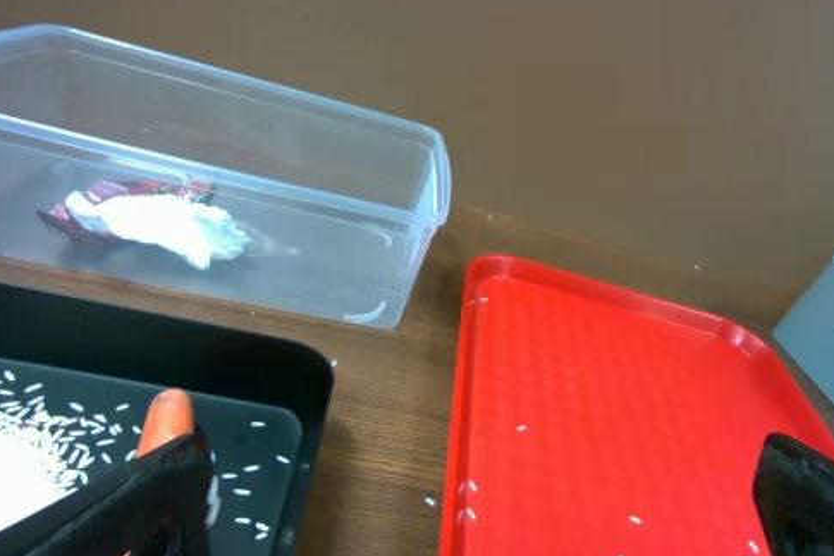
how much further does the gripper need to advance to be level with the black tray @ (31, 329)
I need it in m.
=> 0.159 metres
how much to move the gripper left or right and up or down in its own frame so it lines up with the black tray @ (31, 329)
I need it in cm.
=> Left: 22.5 centimetres / down: 7.5 centimetres
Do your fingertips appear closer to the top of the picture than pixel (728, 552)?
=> Yes
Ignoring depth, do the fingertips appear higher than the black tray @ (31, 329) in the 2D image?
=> No
